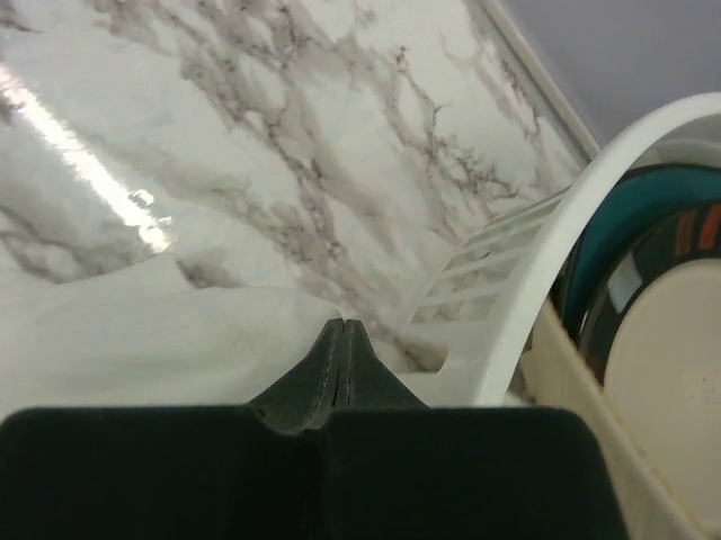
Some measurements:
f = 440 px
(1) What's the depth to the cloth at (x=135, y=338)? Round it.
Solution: 27 cm.
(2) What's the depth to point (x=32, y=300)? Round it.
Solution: 25 cm.
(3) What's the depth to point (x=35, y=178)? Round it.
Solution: 25 cm.
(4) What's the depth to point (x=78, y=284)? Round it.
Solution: 26 cm.
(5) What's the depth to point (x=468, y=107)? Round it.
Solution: 36 cm.
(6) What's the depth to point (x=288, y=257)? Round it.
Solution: 30 cm.
